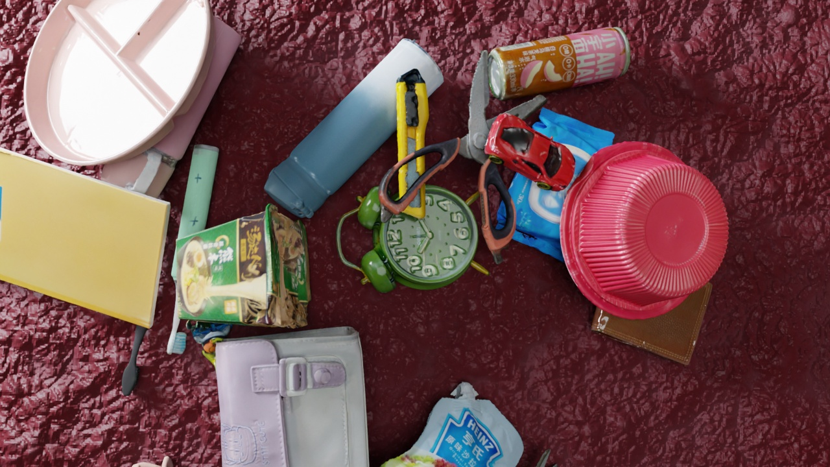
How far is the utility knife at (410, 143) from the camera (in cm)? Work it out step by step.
Edges: (411, 69), (414, 217)
Physical size across the view ~ 15.0 cm
Size in the image = sqrt((414 - 411)**2 + (217 - 69)**2) = 148 px
Focal length ~ 600 px
Depth = focal length * physical size / size in the image = 600 * 15.0 / 148 = 60.8 cm
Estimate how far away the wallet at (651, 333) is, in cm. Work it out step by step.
Edges: (592, 324), (701, 324)
Physical size across the view ~ 12.5 cm
Size in the image = 701 - 592 = 109 px
Depth = focal length * physical size / size in the image = 600 * 12.5 / 109 = 68.8 cm
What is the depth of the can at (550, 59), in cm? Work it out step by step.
Edges: (488, 76), (630, 50)
Physical size across the view ~ 15.9 cm
Size in the image = sqrt((630 - 488)**2 + (76 - 50)**2) = 144 px
Depth = focal length * physical size / size in the image = 600 * 15.9 / 144 = 66.2 cm
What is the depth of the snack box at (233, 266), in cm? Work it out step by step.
Edges: (172, 268), (308, 268)
Physical size across the view ~ 13.6 cm
Size in the image = 308 - 172 = 136 px
Depth = focal length * physical size / size in the image = 600 * 13.6 / 136 = 60.0 cm
